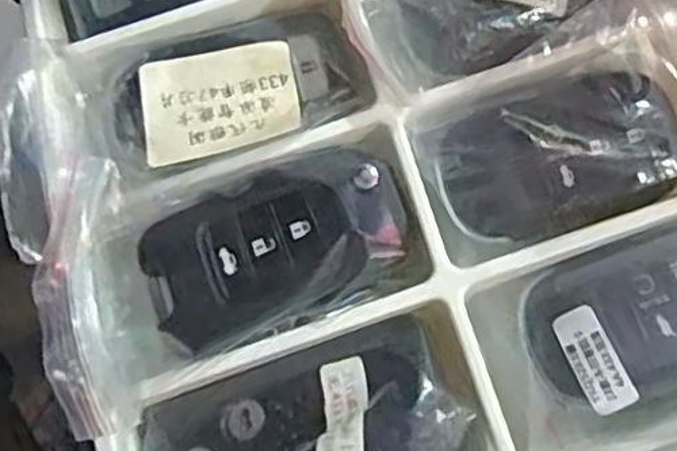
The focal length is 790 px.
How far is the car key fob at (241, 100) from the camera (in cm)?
20.8
